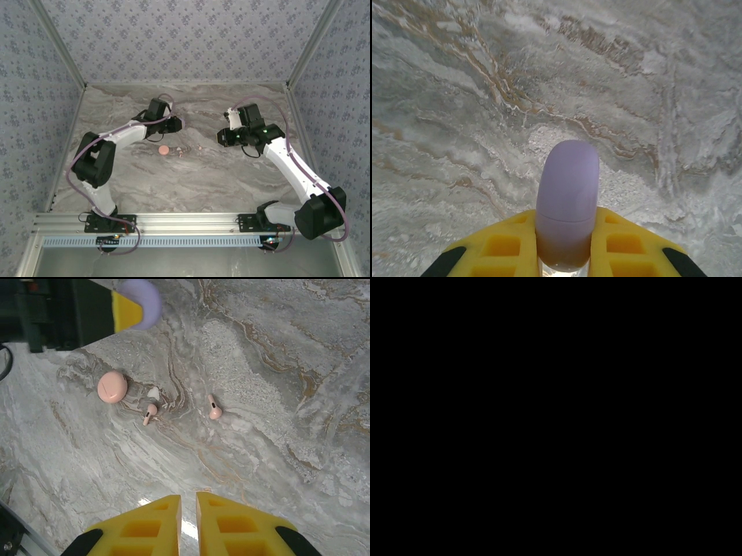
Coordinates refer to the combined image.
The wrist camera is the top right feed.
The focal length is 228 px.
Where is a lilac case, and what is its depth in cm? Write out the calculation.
Pixel: (567, 185)
Edges: (536, 202), (596, 208)
Size in the image = √((596 − 536)² + (208 − 202)²) = 60 px
Actual size ≈ 1.9 cm
Distance = focal length × actual size ÷ size in the image = 228 × 1.9 ÷ 60 = 7.2 cm
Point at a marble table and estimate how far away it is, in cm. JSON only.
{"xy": [459, 86], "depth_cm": 16.4}
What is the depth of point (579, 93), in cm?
22.1
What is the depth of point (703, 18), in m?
0.378
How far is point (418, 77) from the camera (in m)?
0.152
